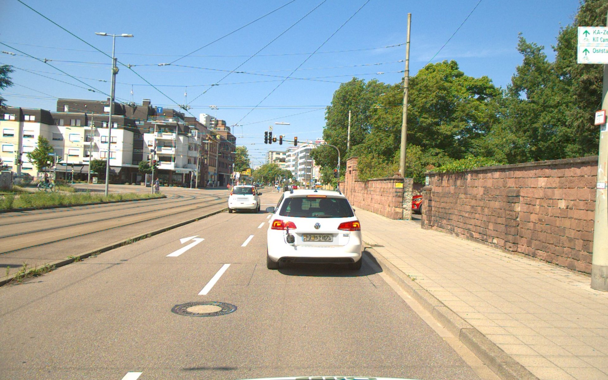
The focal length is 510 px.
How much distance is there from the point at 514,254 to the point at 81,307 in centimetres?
883

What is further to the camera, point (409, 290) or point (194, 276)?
point (194, 276)

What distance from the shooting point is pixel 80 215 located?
2089 centimetres

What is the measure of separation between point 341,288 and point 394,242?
5.71 meters

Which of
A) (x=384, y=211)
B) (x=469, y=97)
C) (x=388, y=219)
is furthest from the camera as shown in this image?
(x=469, y=97)

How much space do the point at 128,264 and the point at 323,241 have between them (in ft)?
13.4

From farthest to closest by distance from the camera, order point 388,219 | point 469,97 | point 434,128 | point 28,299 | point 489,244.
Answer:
point 469,97
point 434,128
point 388,219
point 489,244
point 28,299

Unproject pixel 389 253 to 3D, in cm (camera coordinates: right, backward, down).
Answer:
(176, -1111, 137)

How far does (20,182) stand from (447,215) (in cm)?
4577

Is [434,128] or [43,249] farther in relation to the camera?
[434,128]

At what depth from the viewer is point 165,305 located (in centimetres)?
655

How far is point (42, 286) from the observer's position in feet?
25.4

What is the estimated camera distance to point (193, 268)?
959 cm

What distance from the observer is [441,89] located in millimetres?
47590

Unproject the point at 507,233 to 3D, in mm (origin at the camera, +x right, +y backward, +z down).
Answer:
(4680, -12069, 1054)

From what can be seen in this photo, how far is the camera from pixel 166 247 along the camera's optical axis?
41.9ft

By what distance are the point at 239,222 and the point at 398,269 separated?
522 inches

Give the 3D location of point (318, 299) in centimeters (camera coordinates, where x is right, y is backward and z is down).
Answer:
(14, -710, 149)

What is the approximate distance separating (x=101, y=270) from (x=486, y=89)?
2011 inches

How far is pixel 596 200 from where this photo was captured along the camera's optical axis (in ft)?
26.2

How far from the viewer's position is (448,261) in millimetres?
9990

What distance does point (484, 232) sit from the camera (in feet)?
44.9

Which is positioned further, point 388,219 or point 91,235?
point 388,219
